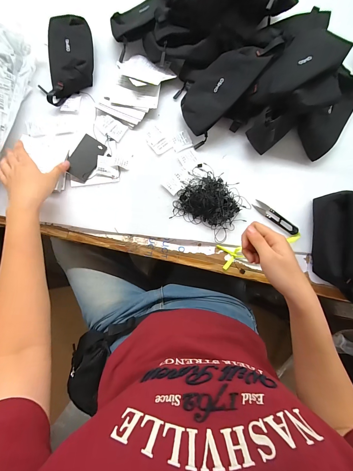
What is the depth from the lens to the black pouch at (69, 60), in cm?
48.0
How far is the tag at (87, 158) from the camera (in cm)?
46.0
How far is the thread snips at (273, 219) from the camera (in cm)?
45.1
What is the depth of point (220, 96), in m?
0.429
